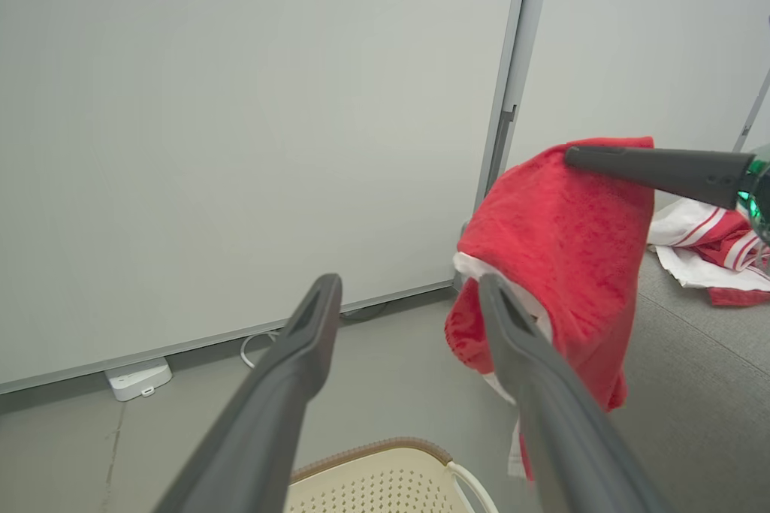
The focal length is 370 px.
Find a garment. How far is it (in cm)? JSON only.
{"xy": [554, 235], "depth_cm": 18.0}
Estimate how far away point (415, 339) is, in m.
0.859
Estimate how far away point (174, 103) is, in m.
0.499
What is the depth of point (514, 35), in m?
0.709
